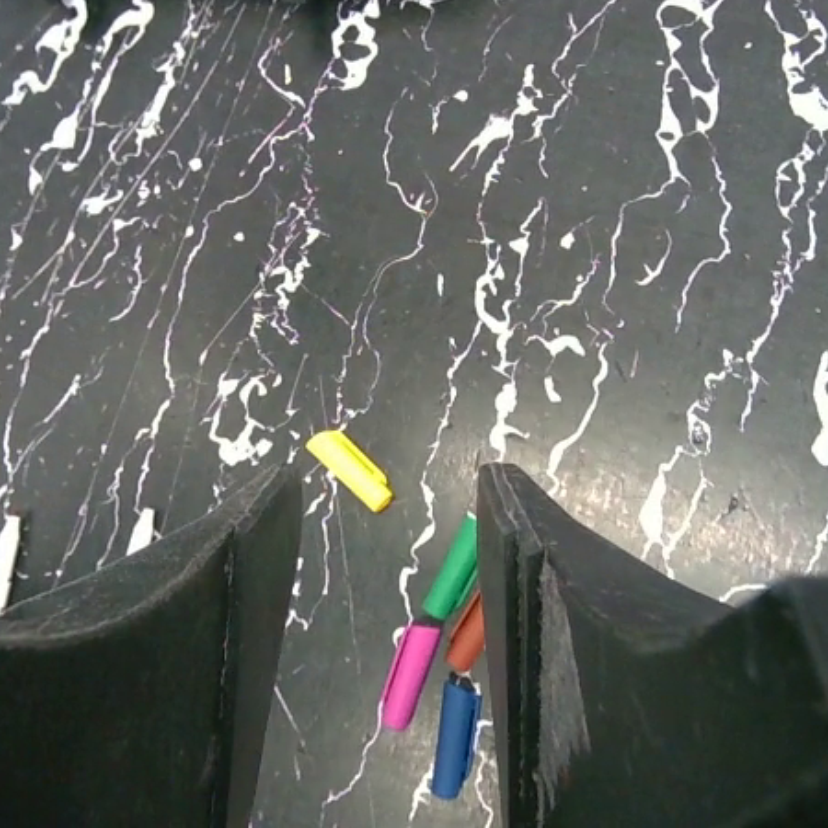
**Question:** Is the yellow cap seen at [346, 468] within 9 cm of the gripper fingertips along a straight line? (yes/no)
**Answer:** No.

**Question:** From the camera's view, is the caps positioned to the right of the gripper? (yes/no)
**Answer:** Yes.

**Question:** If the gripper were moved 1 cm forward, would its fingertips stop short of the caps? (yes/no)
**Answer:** Yes.

